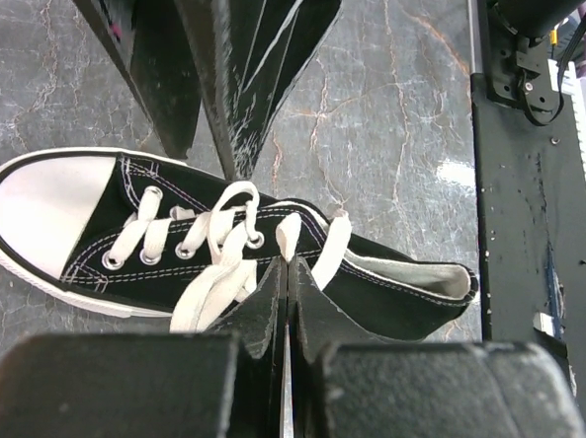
the point at [412, 271] / the shoe at [95, 232] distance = 6.3 inches
the point at [125, 180] / the point at [289, 296] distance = 5.2 inches
the point at [71, 274] / the point at [56, 265] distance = 0.3 inches
the point at [573, 43] / the point at [330, 117] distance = 10.2 inches
the point at [330, 117]-the shoe at [95, 232] closer to camera = the shoe at [95, 232]
closer one (the point at [573, 43], the point at [56, 265]) = the point at [56, 265]
larger camera distance the point at [412, 271] or the point at [71, 274] = the point at [412, 271]
relative depth the point at [125, 180] wrt the point at [289, 296] = 3.7 inches
